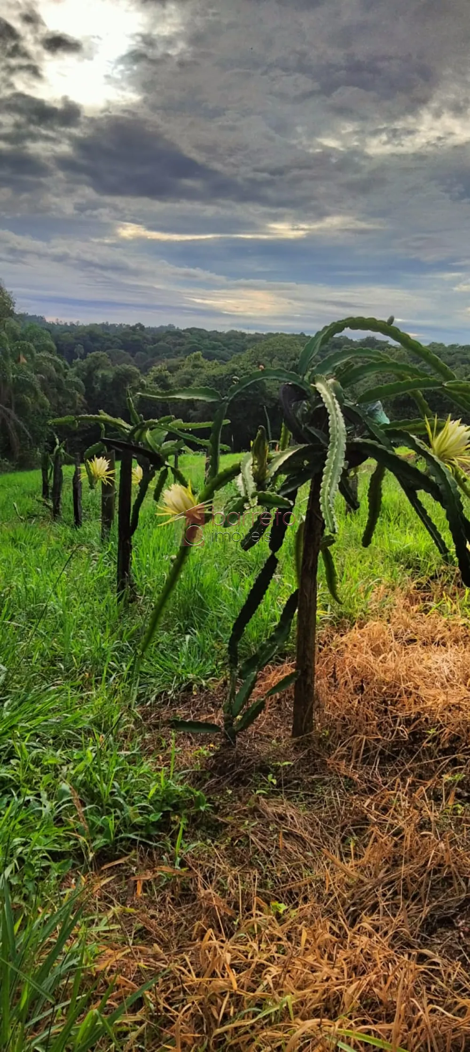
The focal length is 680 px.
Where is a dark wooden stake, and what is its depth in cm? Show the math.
Location: (307, 617)
Opposite edges: (301, 737), (316, 476)
Span in pixels = √((316 − 301)² + (737 − 476)²) = 261 px
Physical span ≈ 125.0 cm
Depth = focal length × physical span / span in pixels = 680 × 125.0 / 261 = 325.7 cm
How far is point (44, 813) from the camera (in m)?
2.758
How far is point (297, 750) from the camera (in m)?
3.290
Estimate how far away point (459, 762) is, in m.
3.222
